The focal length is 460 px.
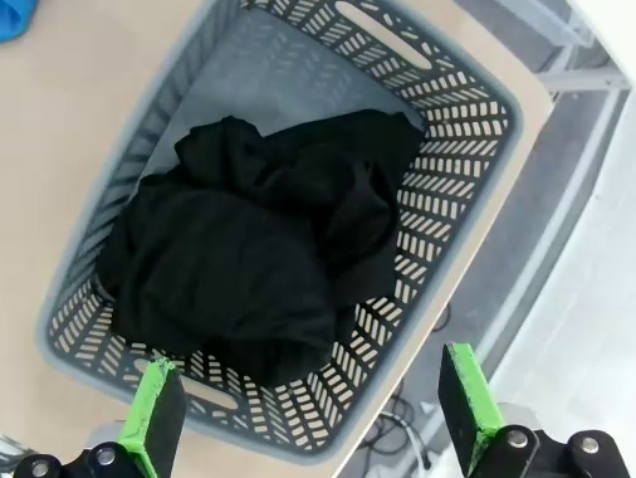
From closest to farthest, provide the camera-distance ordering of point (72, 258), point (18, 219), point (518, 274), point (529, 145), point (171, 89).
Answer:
point (72, 258) → point (171, 89) → point (18, 219) → point (529, 145) → point (518, 274)

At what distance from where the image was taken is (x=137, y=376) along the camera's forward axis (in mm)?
281

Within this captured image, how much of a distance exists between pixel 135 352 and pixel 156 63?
228mm

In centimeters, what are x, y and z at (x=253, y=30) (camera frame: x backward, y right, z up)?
(-35.7, -5.4, 17.6)

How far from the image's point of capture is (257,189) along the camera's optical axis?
303 millimetres

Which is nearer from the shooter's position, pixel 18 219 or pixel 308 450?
pixel 308 450

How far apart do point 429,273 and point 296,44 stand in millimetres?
220

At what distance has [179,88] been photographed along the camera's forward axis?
0.298 meters

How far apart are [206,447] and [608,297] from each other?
4.512 feet

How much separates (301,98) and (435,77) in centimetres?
11.5

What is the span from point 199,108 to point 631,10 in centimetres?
59.0

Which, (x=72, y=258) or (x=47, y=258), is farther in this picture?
(x=47, y=258)

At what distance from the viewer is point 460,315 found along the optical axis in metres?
1.546

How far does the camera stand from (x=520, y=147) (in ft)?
1.472

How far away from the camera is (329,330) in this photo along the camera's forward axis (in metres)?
0.262

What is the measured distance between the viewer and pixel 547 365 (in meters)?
1.376

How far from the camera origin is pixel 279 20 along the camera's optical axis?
0.361m

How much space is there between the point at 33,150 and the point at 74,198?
56 mm

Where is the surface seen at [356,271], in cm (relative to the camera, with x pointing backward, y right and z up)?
(-30.9, 2.6, -2.2)

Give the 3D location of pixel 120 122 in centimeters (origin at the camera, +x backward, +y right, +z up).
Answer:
(-34.3, -16.1, 9.6)

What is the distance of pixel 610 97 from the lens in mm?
1568

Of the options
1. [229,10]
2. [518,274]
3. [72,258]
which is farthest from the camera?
[518,274]
